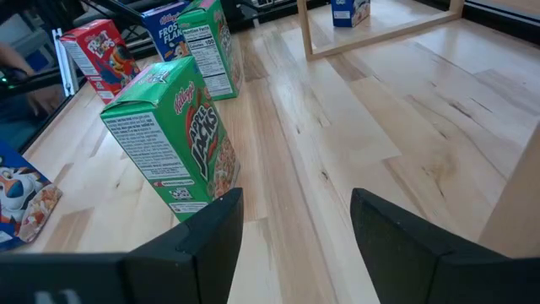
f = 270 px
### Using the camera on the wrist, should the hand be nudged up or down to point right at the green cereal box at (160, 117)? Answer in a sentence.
In the gripper's camera frame, the direction toward the green cereal box at (160, 117) is up.

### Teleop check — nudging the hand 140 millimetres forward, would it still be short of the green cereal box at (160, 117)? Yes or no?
No

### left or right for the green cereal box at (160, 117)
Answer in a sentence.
Aligning the TCP with the green cereal box at (160, 117) requires a shift to the left.

